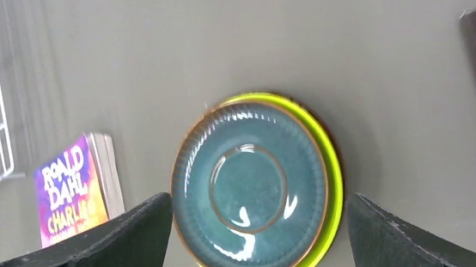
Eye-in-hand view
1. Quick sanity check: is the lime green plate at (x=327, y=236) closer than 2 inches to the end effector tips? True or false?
false
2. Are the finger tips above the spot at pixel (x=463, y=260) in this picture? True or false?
true
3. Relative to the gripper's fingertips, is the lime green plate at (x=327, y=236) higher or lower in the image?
lower
